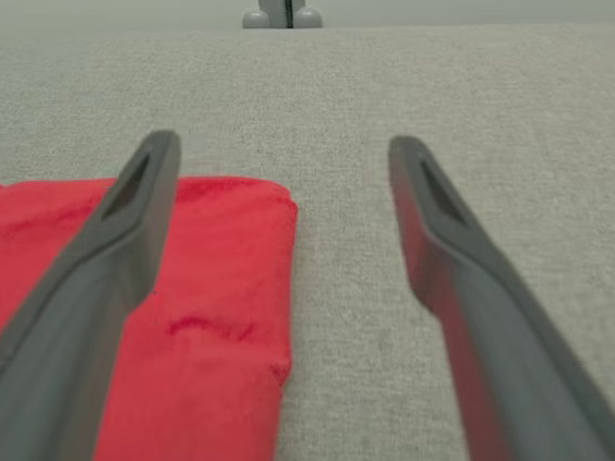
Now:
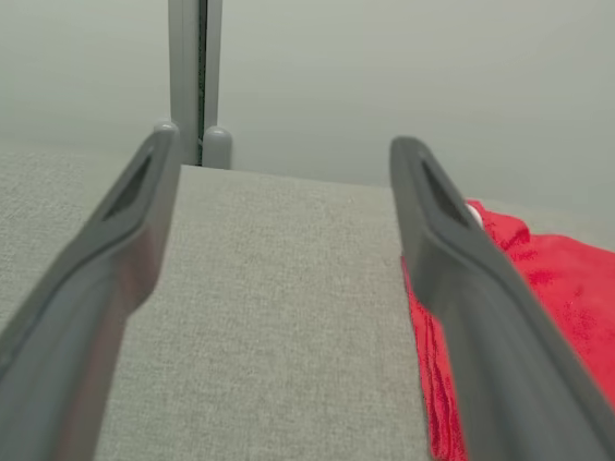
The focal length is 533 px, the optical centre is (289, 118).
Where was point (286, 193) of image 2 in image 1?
[405, 31]
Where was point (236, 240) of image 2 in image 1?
[370, 69]
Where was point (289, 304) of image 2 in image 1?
[439, 111]
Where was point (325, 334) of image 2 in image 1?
[482, 130]
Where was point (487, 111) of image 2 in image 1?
out of view
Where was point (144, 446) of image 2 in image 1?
[340, 225]
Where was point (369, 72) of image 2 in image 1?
out of view
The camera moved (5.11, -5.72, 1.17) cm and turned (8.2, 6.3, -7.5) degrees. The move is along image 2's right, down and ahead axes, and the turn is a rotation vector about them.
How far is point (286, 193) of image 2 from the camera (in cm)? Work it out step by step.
Same point in image 1: (405, 31)
Lens distortion: small
With the camera's turn undone = (405, 31) rotated by (-8.2, -6.3, 7.5) degrees = (349, 120)
Disparity in y = 120 - 193 = -73 px
Pixels from centre = 120 - 118 = 2 px
Depth = (focal length * move down - pixels from centre * move ahead) / disparity = (533 * (-5.72) - 2 * 1.17) / (-73) = (-3048.76 - 2.34) / (-73) = -3051.1 / (-73) = 41.8 cm
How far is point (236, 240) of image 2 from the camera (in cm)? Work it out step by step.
Same point in image 1: (370, 69)
Lens distortion: small
With the camera's turn undone = (370, 69) rotated by (-8.2, -6.3, 7.5) degrees = (311, 152)
Disparity in y = 152 - 240 = -88 px
Pixels from centre = 152 - 118 = 34 px
Depth = (focal length * move down - pixels from centre * move ahead) / disparity = (533 * (-5.72) - 34 * 1.17) / (-88) = (-3048.76 - 39.78) / (-88) = -3088.54 / (-88) = 35.1 cm
